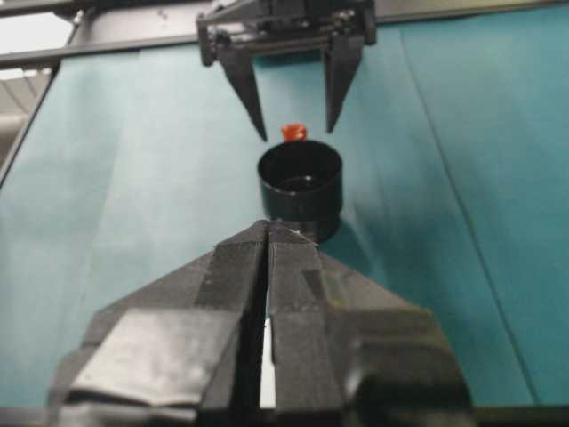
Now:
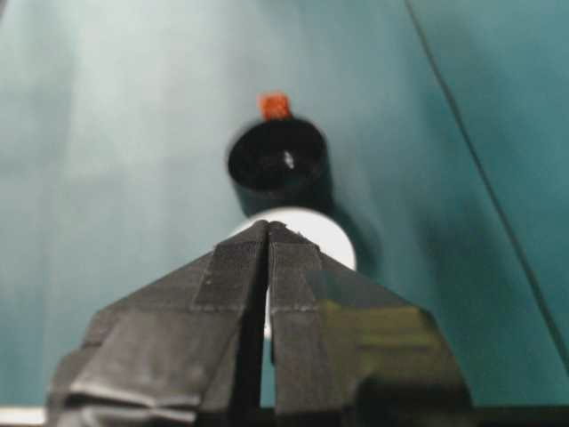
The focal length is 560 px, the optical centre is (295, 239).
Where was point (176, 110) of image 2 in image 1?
[209, 203]
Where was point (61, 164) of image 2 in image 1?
[94, 238]
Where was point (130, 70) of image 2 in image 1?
[171, 161]
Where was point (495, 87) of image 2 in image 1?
[512, 219]
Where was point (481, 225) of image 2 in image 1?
[492, 348]
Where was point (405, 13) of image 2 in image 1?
[432, 142]
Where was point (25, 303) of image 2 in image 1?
[37, 368]
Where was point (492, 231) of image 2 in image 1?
[502, 355]
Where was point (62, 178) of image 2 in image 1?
[92, 251]
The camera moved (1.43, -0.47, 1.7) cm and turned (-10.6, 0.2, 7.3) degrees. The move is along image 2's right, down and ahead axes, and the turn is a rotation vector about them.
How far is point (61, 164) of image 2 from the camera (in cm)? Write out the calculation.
In image 1: (94, 238)
Lens distortion: small
With the camera's turn undone = (94, 238) rotated by (10.6, -0.2, -7.3) degrees = (84, 160)
Disparity in x = 84 − 61 = 23 px
Pixels from centre = 84 − 295 = -211 px
Depth = (focal length × move right − pixels from centre × move ahead) / disparity = (560 × 1.43 − (-211) × 1.7) / 23 = (800.8 − (-358.7)) / 23 = 1159.5 / 23 = 50.4 cm
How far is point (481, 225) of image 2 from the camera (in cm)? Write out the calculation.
In image 1: (492, 348)
Lens distortion: small
With the camera's turn undone = (492, 348) rotated by (10.6, -0.2, -7.3) degrees = (493, 218)
Disparity in x = 493 − 481 = 12 px
Pixels from centre = 493 − 295 = 198 px
Depth = (focal length × move right − pixels from centre × move ahead) / disparity = (560 × 1.43 − 198 × 1.7) / 12 = (800.8 − 336.6) / 12 = 464.2 / 12 = 38.7 cm
